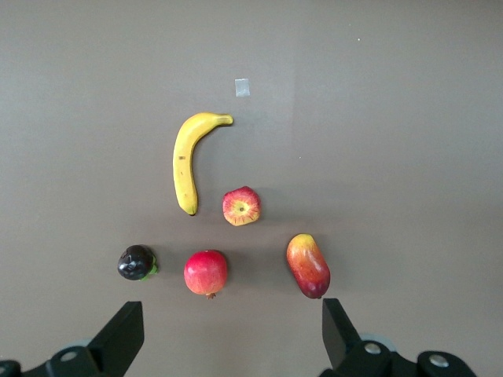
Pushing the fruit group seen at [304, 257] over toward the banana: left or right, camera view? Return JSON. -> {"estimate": "left"}
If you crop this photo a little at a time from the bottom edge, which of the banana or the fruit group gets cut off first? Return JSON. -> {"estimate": "the fruit group"}
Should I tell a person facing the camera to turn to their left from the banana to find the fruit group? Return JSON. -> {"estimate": "yes"}
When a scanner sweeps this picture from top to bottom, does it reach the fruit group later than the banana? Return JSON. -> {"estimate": "yes"}
